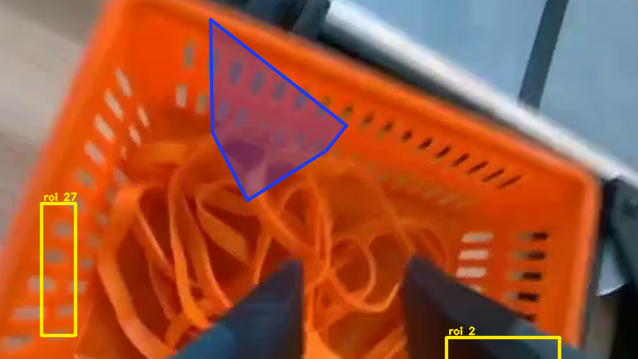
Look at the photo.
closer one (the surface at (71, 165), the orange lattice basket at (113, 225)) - The surface at (71, 165)
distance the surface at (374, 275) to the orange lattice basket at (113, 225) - 86 mm
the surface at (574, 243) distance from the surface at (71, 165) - 148 mm
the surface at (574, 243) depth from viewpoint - 153 mm
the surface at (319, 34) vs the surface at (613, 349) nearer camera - The surface at (319, 34)
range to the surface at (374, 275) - 165 mm
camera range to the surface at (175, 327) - 151 mm
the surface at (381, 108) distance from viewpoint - 144 mm
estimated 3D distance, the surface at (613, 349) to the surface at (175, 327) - 187 mm
